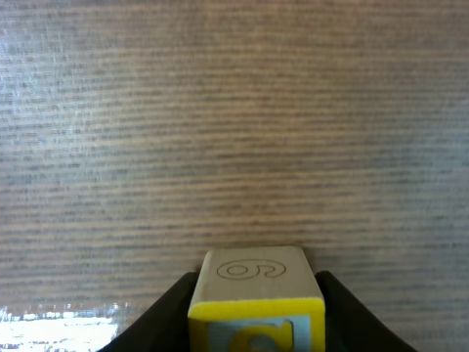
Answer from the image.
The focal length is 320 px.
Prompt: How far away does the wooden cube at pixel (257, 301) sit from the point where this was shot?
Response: approx. 6.9 centimetres

